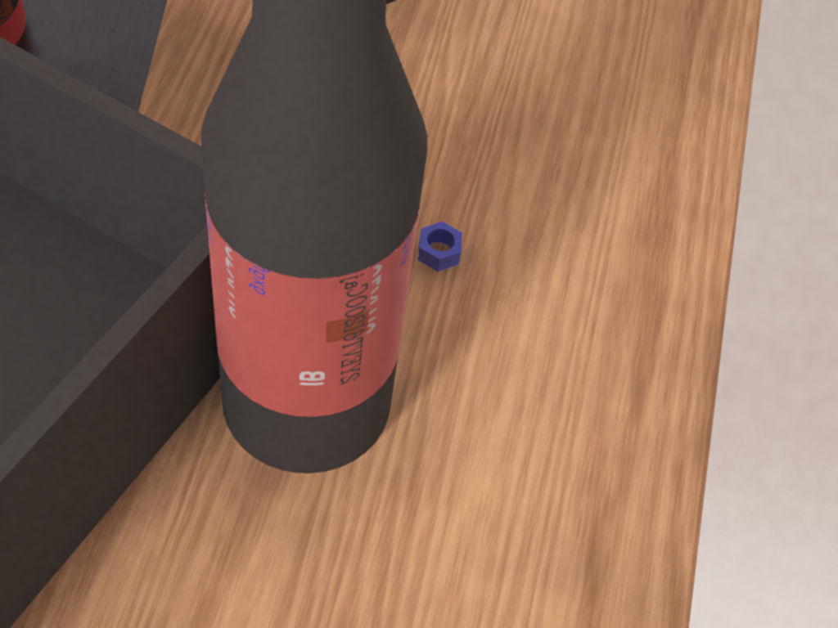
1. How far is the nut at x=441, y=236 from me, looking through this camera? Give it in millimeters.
Estimated at 486 millimetres.
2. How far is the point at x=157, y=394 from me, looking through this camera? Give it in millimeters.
Estimated at 402 millimetres.
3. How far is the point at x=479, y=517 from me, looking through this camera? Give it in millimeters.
Estimated at 424 millimetres.
